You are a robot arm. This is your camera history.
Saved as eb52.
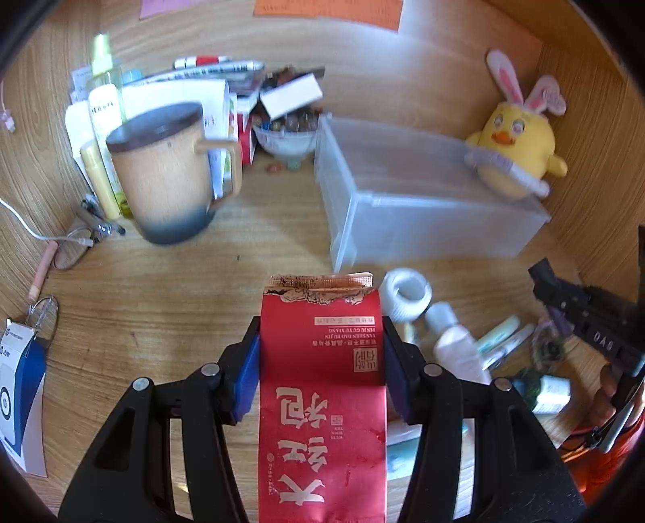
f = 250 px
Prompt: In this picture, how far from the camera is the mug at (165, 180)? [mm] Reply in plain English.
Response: Its depth is about 157 mm.

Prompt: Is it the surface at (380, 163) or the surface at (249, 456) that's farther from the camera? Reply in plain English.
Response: I think the surface at (380, 163).

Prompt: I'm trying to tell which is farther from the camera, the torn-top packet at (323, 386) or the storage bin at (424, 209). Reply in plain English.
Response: I'd go with the storage bin.

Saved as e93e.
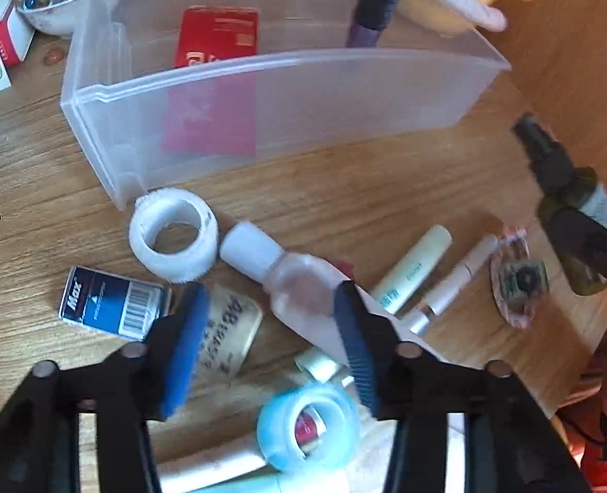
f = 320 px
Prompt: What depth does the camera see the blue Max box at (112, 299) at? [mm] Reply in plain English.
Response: 122 mm or so.

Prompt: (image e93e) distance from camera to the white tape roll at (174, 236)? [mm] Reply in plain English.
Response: I'd say 147 mm.

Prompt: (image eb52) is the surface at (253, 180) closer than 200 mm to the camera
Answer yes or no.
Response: no

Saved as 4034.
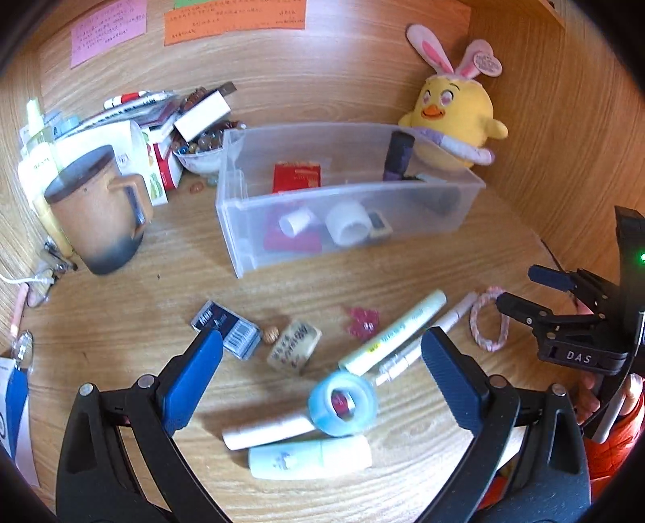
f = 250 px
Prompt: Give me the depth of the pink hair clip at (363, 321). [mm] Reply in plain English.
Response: The pink hair clip at (363, 321) sits about 186 mm away.

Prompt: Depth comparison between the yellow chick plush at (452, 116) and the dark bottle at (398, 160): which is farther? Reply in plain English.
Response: The more distant is the yellow chick plush.

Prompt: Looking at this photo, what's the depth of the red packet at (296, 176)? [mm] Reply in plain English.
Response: 273 mm.

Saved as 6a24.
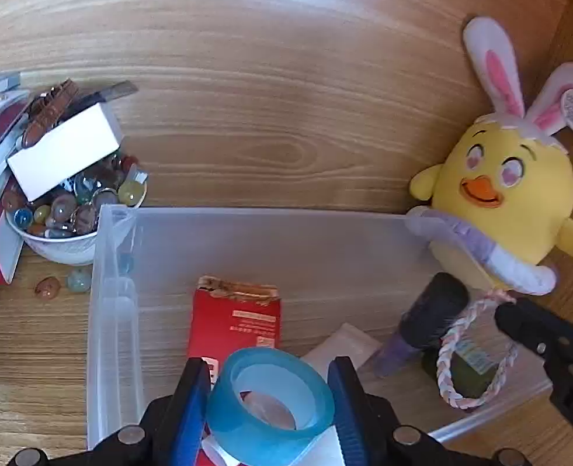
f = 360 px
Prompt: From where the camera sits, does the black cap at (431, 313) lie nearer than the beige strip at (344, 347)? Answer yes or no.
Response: yes

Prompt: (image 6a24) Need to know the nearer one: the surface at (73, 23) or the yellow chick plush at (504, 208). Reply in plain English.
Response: The surface at (73, 23) is nearer.

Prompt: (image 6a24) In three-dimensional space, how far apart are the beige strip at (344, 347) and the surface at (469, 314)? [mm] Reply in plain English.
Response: 90 mm

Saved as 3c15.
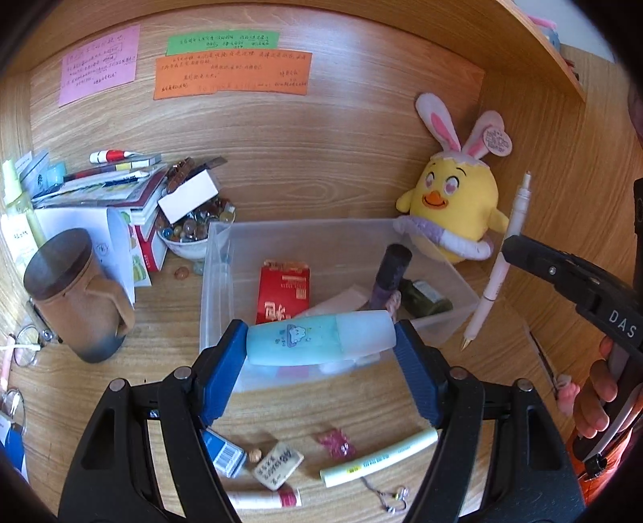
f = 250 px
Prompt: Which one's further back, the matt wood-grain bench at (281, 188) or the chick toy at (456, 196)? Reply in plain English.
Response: The matt wood-grain bench sits farther back.

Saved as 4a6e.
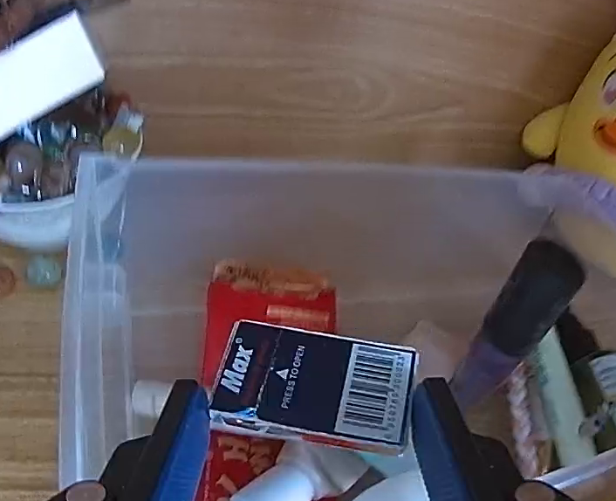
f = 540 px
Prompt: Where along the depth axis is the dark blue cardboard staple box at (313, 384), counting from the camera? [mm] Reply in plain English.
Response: Maybe 120 mm.

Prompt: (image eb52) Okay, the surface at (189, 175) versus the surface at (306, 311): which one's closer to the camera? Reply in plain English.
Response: I'd say the surface at (306, 311).

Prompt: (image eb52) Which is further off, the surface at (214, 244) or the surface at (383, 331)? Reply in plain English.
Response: The surface at (214, 244), I'd say.

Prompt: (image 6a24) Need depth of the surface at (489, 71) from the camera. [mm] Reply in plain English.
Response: Close to 295 mm.

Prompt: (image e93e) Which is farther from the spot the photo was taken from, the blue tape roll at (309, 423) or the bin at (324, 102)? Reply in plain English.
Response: That would be the bin.

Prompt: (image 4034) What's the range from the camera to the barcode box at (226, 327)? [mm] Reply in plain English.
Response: Somewhere near 170 mm.

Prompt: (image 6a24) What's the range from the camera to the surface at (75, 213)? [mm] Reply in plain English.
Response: I'd estimate 204 mm.

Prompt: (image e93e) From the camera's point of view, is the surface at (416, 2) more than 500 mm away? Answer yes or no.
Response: no

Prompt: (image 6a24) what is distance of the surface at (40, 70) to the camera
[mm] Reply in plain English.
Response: It's about 210 mm away.

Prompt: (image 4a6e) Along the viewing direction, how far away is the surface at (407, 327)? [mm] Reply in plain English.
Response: 274 mm.

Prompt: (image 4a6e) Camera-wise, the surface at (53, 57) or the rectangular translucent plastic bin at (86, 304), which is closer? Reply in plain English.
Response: The rectangular translucent plastic bin at (86, 304) is closer to the camera.

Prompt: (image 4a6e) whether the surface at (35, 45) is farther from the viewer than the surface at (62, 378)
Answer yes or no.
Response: yes

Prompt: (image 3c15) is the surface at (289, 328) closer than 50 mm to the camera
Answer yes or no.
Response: no

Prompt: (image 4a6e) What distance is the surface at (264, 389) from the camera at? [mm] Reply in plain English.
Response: About 120 mm.

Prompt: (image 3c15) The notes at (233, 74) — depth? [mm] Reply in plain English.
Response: It's 236 mm away.

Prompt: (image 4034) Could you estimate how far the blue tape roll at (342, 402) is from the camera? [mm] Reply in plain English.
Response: Roughly 133 mm.

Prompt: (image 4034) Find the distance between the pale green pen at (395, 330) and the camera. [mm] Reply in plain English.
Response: The depth is 168 mm.

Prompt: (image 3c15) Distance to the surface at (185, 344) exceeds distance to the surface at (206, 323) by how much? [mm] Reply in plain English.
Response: Approximately 61 mm.

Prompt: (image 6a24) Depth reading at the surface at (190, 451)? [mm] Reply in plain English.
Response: About 76 mm from the camera.

